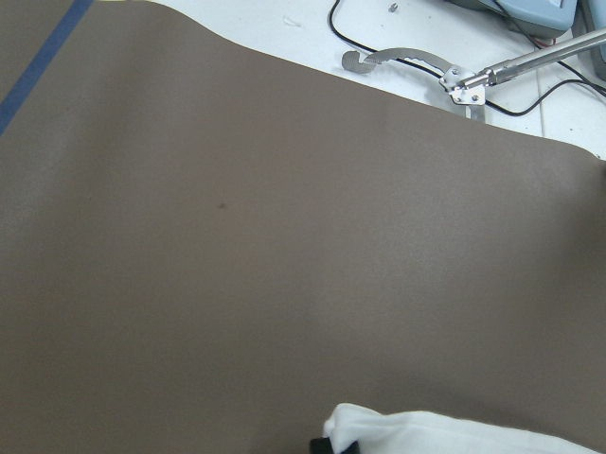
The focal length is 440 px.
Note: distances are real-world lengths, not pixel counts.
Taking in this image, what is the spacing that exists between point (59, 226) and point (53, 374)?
6.7cm

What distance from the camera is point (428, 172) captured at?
0.889ft

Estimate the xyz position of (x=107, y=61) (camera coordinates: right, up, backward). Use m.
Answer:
(-0.113, 0.097, -0.254)

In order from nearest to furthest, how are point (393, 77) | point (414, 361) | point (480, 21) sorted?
point (414, 361) → point (393, 77) → point (480, 21)

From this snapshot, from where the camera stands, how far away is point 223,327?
202 millimetres

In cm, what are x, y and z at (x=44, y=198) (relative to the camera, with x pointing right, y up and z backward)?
(-12.4, 1.5, -21.0)

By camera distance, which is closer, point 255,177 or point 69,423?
point 69,423

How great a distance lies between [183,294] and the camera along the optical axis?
0.205 meters

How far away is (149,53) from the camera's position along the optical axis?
0.262 m

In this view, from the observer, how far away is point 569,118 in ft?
1.612

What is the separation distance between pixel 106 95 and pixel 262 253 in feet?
0.413

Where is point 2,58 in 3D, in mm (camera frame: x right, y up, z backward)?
(-165, 94, -240)

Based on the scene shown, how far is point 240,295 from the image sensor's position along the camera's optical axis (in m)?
0.211

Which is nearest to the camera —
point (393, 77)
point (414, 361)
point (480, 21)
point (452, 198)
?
point (414, 361)

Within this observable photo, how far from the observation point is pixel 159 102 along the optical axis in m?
0.250

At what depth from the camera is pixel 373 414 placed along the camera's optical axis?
0.186m

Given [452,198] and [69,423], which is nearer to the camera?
[69,423]

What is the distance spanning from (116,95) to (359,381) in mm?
199

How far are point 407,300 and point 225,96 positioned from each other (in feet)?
0.515

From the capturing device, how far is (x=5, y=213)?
20.3 centimetres

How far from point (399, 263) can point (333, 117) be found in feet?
0.330

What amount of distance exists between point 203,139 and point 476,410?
198 mm

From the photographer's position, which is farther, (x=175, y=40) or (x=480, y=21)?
(x=480, y=21)
